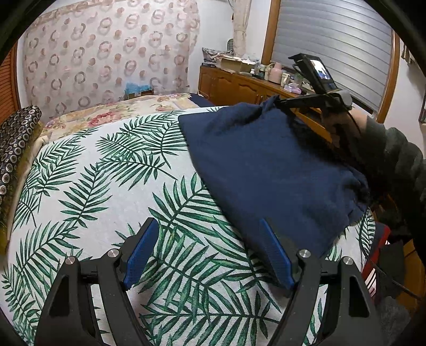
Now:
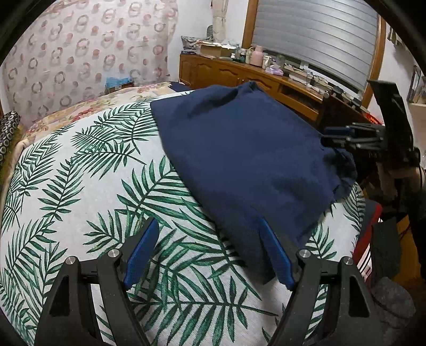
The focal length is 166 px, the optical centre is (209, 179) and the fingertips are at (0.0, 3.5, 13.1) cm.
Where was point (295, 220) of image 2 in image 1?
[314, 241]
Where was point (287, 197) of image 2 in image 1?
[308, 219]
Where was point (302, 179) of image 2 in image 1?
[321, 201]
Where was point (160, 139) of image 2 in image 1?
[189, 155]
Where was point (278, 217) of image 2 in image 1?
[298, 237]
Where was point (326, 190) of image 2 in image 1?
[342, 214]
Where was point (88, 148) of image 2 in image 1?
[115, 155]
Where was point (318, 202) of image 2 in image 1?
[334, 225]
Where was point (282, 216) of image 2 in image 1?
[302, 237]
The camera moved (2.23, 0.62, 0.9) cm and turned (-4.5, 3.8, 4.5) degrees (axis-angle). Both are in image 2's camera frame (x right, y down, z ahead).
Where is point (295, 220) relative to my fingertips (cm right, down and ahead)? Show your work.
Same point in image 1: (314, 241)
Lens distortion: too large to triangulate
Estimated depth ≈ 13.7 cm
Right of the camera ≈ 8.2 cm
Down from the camera ≈ 3.9 cm
Offset = (right, down, depth) - fingertips = (8.2, 3.9, 13.7) - (0.0, 3.5, 13.1) = (8.2, 0.4, 0.6) cm
Is that point where the fingertips would close? no
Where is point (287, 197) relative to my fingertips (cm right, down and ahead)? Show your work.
Same point in image 1: (308, 219)
Lens distortion: too large to triangulate
Estimated depth ≈ 14.8 cm
Right of the camera ≈ 7.7 cm
Down from the camera ≈ 1.8 cm
Offset = (right, down, depth) - fingertips = (7.7, 1.8, 14.8) - (0.0, 3.5, 13.1) = (7.7, -1.7, 1.7) cm
Is that point where the fingertips would close? no
